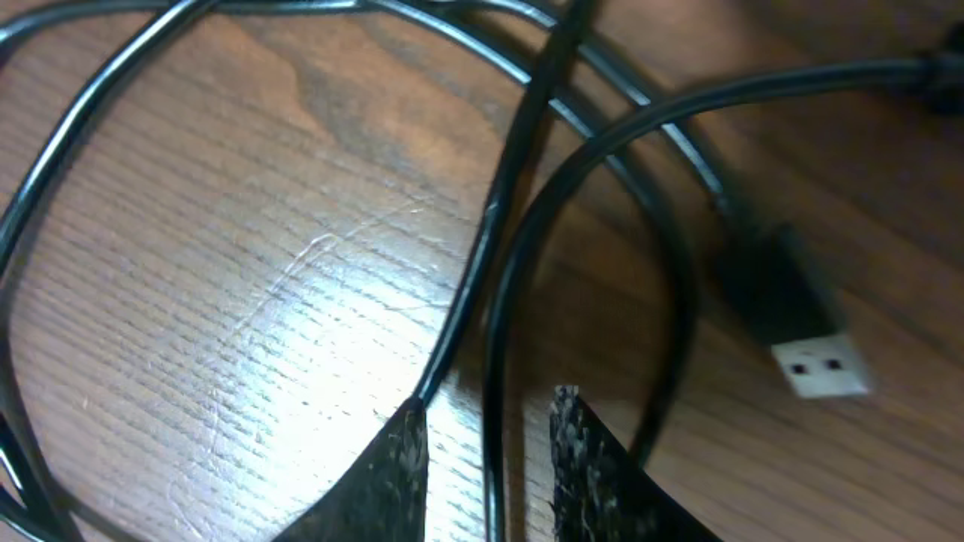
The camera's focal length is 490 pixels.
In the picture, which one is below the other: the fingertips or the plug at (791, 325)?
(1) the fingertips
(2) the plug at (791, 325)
1
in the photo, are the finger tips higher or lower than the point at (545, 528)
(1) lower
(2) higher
2
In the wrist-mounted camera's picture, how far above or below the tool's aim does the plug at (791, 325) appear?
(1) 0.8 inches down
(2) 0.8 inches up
2
